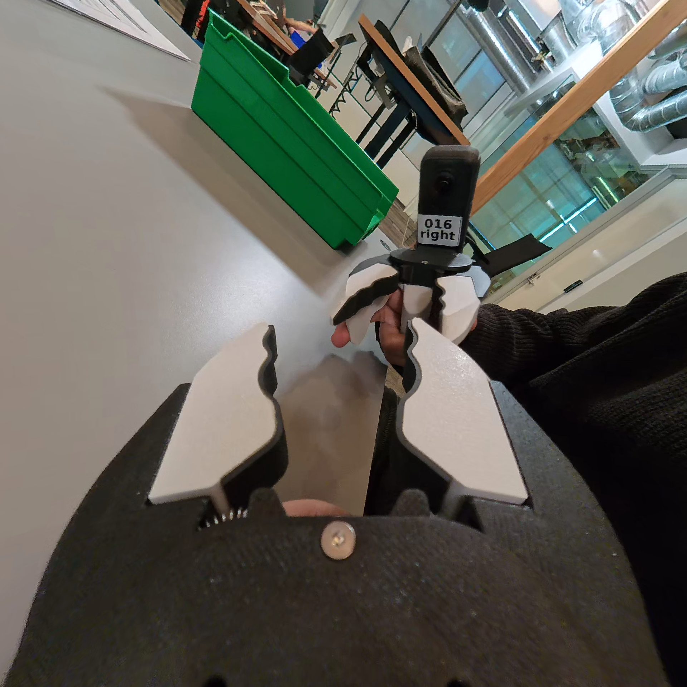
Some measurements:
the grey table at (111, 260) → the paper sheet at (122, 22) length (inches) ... 19.4
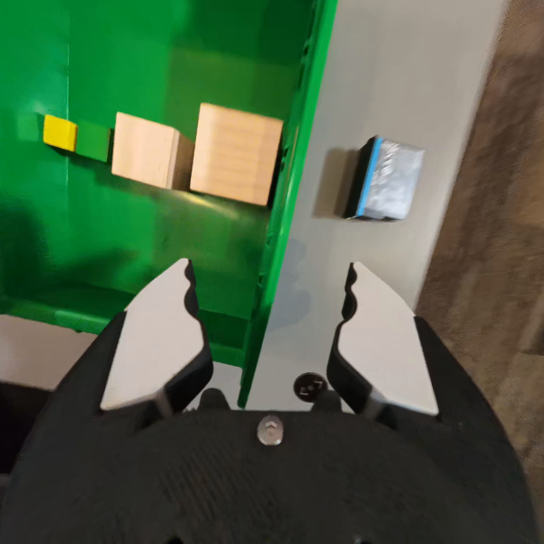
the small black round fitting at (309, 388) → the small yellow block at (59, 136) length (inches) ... 12.0
